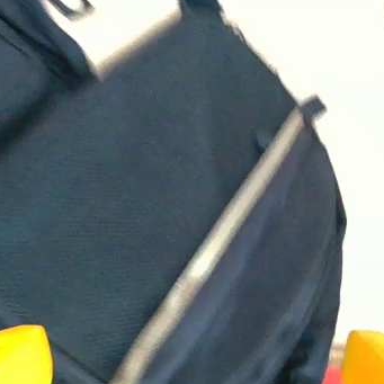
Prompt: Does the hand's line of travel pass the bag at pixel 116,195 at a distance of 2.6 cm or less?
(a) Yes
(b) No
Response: (b)

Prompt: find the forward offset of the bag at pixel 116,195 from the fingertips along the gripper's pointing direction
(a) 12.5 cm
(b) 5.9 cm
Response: (a)

